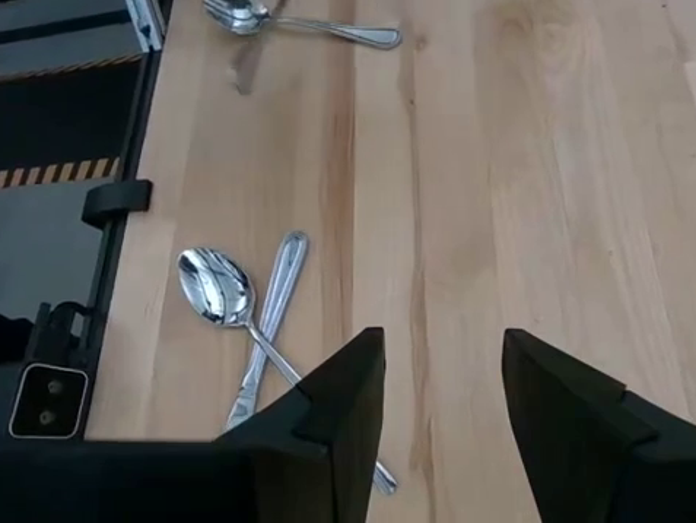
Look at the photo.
how far do the fingers have to go forward to get to the crossed spoon at (x=218, y=287)
A rough figure will do.

18 cm.

Exercise: find the lateral displacement from the fingertips to the crossed spoon at (x=218, y=287). A rough figure will do.

Left: 13 cm.

